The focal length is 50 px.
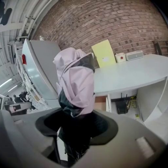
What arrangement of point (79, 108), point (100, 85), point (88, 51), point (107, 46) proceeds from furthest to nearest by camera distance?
1. point (88, 51)
2. point (107, 46)
3. point (100, 85)
4. point (79, 108)

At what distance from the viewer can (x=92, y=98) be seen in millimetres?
76

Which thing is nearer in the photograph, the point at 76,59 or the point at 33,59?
the point at 76,59

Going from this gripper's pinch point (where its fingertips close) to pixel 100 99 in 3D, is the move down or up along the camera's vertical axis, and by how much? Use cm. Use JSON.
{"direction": "down", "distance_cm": 8.9}

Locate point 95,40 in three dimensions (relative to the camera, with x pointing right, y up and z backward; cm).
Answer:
(18.3, 59.7, -56.4)

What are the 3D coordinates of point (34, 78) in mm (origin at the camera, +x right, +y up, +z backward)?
(-635, 76, -458)

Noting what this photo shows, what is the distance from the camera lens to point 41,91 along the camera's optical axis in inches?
22.40

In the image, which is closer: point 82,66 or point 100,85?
point 82,66

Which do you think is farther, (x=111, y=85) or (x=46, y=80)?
(x=46, y=80)

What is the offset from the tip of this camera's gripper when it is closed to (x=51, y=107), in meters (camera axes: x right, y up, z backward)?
(-0.593, -0.409, -0.683)

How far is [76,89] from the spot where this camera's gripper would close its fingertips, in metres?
0.061

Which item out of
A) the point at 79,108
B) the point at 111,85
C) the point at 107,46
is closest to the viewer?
the point at 79,108

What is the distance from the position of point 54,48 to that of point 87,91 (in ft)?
2.907

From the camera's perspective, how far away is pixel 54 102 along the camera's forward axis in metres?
0.589

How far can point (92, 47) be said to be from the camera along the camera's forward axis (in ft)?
1.852

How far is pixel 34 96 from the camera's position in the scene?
0.967m

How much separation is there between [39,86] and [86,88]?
0.732 m

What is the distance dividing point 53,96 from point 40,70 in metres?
0.316

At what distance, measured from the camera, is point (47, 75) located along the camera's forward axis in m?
0.451

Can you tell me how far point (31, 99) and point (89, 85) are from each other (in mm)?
2492

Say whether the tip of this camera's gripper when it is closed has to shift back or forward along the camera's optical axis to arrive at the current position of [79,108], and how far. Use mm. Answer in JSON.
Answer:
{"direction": "back", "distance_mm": 42}

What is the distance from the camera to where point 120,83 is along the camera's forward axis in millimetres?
255

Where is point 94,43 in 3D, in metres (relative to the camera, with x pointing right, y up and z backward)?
(0.164, 0.573, -0.586)

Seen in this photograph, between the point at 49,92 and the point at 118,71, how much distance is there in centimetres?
73.2

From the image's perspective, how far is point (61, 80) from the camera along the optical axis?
6.9 cm

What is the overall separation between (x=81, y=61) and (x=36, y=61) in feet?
1.880

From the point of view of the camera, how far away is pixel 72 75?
0.221ft
